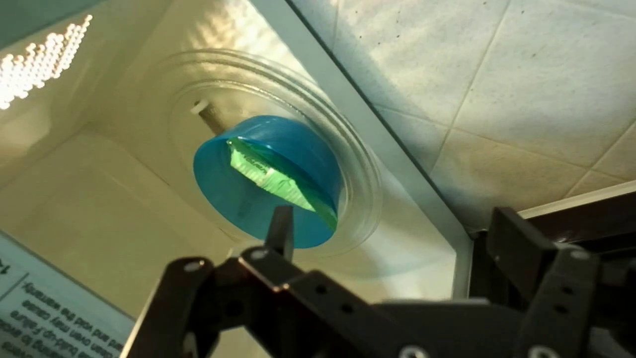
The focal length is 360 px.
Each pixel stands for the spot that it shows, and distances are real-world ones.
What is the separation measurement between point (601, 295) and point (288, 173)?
0.167 metres

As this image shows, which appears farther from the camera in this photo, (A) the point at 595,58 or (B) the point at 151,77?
(B) the point at 151,77

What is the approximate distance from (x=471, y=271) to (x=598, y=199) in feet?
0.371

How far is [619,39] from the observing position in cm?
21.7

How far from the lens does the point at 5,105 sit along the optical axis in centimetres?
17.8

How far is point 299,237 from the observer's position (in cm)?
29.6

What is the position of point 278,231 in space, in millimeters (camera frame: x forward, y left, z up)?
(133, 15, -19)

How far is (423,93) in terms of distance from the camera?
28.8 centimetres

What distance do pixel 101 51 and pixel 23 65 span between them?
0.075 metres

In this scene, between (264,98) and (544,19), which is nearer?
(544,19)

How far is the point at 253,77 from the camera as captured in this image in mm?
273

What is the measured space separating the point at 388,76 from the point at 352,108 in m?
0.042

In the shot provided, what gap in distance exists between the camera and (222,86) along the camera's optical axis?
292 mm

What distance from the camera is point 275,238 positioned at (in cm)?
12.9

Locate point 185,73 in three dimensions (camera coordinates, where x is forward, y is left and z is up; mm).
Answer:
(293, 109, 86)

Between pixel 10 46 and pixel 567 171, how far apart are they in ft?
1.142

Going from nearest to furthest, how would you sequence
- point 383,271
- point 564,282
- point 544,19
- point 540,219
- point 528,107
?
point 564,282 < point 544,19 < point 528,107 < point 540,219 < point 383,271

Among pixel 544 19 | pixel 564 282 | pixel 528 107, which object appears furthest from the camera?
pixel 528 107

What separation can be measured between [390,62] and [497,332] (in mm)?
232

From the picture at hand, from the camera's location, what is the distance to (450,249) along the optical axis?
327 millimetres

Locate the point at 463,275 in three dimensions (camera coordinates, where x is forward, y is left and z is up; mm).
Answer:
(317, -125, -82)

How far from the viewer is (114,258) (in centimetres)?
38.0

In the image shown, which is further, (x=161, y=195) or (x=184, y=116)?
(x=161, y=195)
